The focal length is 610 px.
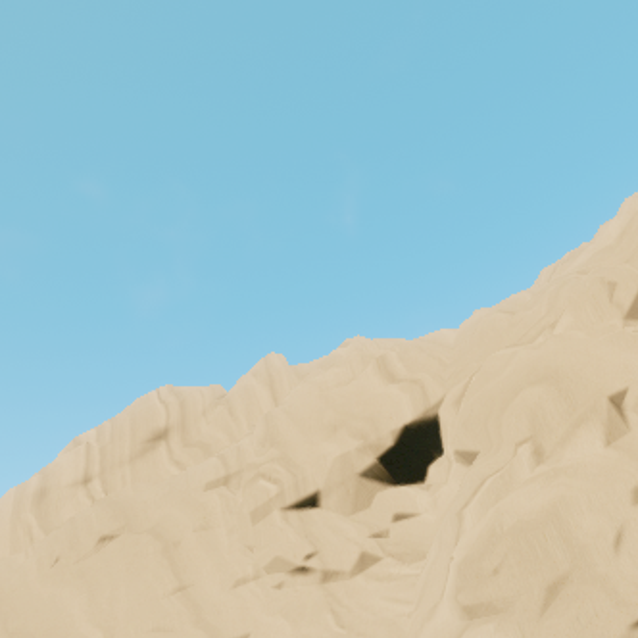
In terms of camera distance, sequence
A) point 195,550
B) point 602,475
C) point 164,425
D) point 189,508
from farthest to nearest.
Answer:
point 164,425, point 189,508, point 195,550, point 602,475

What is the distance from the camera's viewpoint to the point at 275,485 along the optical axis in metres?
19.0

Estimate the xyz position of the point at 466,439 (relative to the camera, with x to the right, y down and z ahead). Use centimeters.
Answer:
(385, 312, 1542)

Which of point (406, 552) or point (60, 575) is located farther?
point (60, 575)

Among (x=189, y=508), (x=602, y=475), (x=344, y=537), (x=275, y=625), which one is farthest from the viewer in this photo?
(x=189, y=508)

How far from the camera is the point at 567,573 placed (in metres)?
10.0

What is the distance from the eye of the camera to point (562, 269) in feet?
74.9

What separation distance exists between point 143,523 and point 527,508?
1410cm

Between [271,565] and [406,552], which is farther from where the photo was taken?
[271,565]

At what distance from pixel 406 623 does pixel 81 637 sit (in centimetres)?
796

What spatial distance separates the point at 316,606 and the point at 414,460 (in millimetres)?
4931

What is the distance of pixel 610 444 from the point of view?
11.2m

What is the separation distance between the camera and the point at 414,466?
60.3 feet

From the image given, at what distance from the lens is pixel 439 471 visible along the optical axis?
57.9 ft

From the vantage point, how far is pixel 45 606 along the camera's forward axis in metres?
17.7

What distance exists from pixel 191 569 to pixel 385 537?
546cm

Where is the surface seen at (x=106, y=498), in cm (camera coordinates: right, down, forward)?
(-716, 633, 2320)

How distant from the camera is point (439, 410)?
1840 cm

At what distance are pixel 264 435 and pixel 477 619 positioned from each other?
1165cm

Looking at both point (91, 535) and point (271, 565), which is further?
point (91, 535)

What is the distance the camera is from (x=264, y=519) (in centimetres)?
1844

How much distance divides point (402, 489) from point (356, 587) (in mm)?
3097

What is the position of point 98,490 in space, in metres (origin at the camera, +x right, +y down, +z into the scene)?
(-8.26, 6.73, 25.83)
